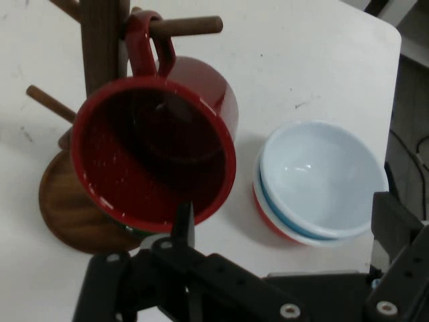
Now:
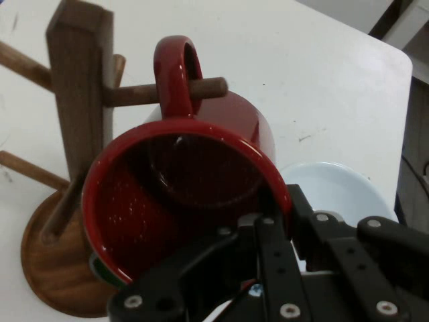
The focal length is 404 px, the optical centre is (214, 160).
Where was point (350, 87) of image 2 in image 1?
[342, 59]
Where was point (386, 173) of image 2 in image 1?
[376, 137]
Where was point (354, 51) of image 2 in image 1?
[346, 26]
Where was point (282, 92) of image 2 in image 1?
[279, 63]
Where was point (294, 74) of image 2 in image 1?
[290, 47]
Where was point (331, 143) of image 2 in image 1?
[325, 110]
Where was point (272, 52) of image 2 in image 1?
[269, 26]
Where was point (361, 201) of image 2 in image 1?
[351, 156]
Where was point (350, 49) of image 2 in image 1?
[343, 24]
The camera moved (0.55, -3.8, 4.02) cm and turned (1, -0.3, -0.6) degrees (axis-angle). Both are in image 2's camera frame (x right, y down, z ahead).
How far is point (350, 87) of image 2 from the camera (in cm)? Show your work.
Match in image 1: (342, 59)
Lens distortion: small
With the camera's turn undone = (342, 59) rotated by (-1, 0.3, 0.6) degrees = (345, 68)
Parallax in y = 68 - 87 = -19 px
Pixels from centre = 68 - 160 = -92 px
Depth = (focal length * move down - pixels from centre * move ahead) / parallax = (404 * (-3.8) - (-92) * 4.02) / (-19) = (-1535.2 - (-369.84)) / (-19) = -1165.36 / (-19) = 61.3 cm
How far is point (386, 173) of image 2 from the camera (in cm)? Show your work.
Match in image 1: (376, 137)
Lens distortion: small
With the camera's turn undone = (376, 137) rotated by (-1, 0.3, 0.6) degrees = (379, 146)
Parallax in y = 146 - 173 = -27 px
Pixels from centre = 146 - 160 = -14 px
Depth = (focal length * move down - pixels from centre * move ahead) / parallax = (404 * (-3.8) - (-14) * 4.02) / (-27) = (-1535.2 - (-56.28)) / (-27) = -1478.92 / (-27) = 54.8 cm
